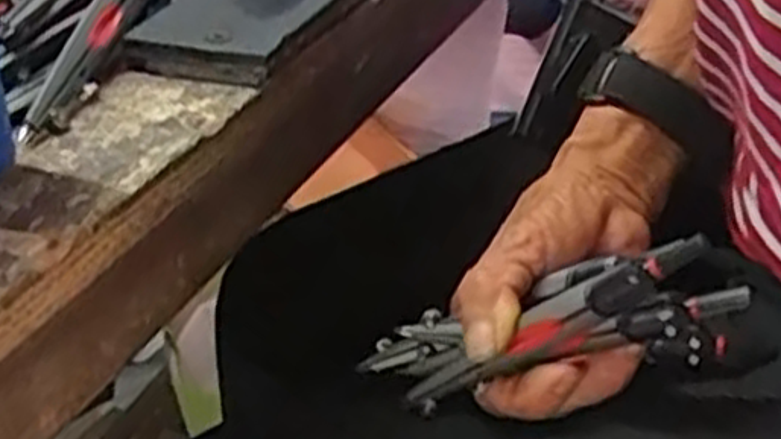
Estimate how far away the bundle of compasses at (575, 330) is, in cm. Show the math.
Endpoints: (368, 372), (745, 287)
True size ≈ 13.8 cm
Size in the image = sqrt((745 - 368)^2 + (372 - 287)^2) = 386 px
Focal length ≈ 1000 px
Distance from the camera = focal length * true size / size in the image = 1000 * 13.8 / 386 = 35.8 cm
